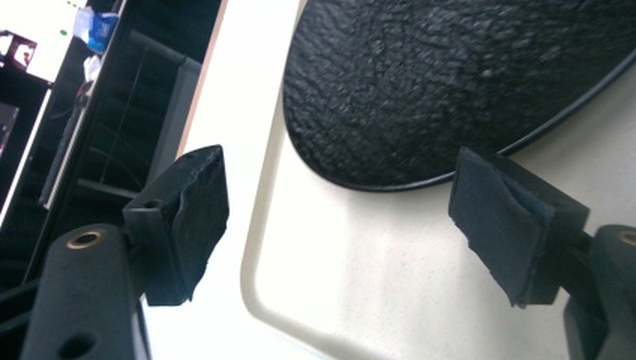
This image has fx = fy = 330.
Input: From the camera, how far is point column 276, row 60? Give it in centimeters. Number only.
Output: 32.2
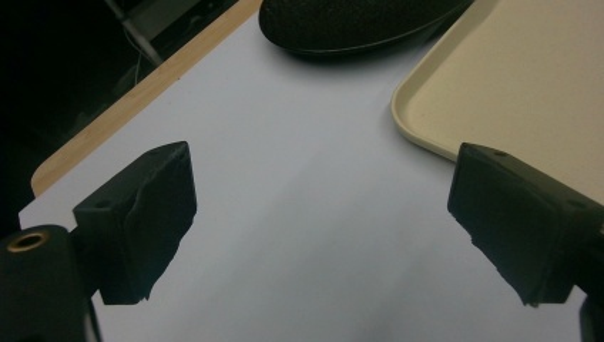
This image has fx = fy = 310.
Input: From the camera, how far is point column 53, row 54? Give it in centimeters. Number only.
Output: 139.8
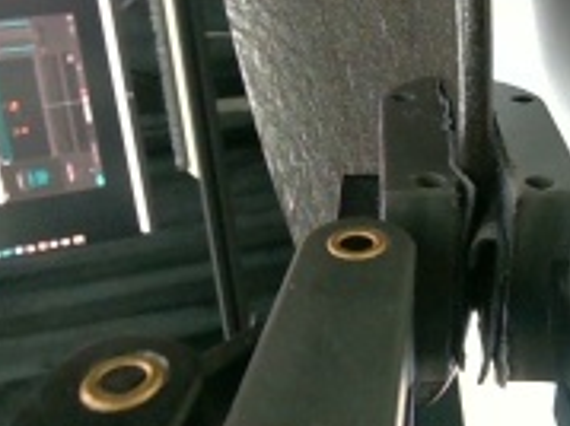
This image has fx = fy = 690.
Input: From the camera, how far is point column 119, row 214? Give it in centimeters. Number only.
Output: 160.2
